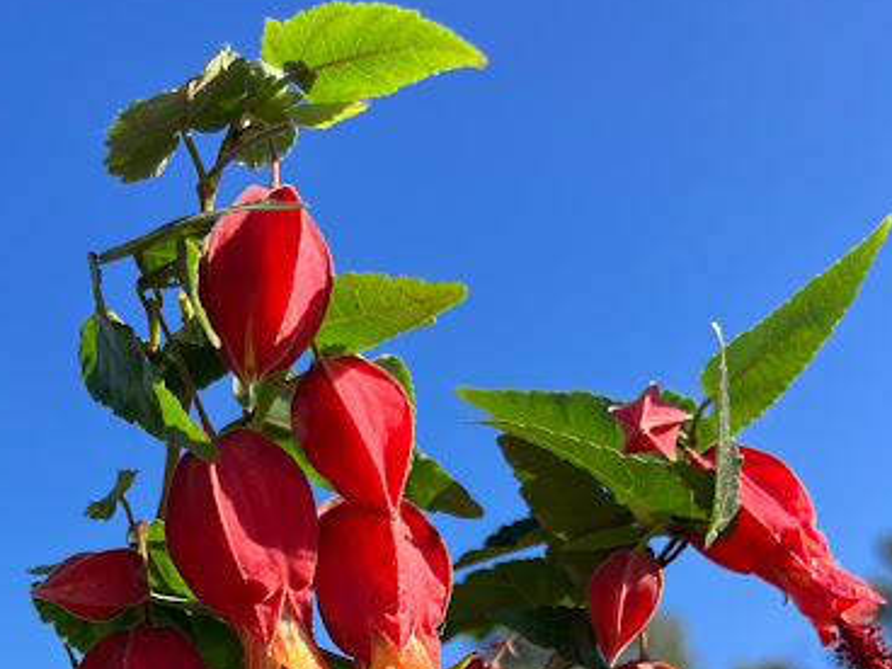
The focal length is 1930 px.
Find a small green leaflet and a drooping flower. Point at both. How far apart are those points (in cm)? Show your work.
Small green leaflet: pixel (597, 449), depth ≈ 30.0 cm
Drooping flower: pixel (255, 568), depth ≈ 26.4 cm
Gap in the image plane ≈ 5.5 cm
Depth gap = 30.0 - 26.4 = 3.6 cm
Straight-line distance = √(gap in the image plane² + depth gap²) = √(5.5² + 3.6²) = 6.6 cm
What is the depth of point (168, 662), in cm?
27.6
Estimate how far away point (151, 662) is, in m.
0.276
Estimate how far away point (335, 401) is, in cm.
27.3
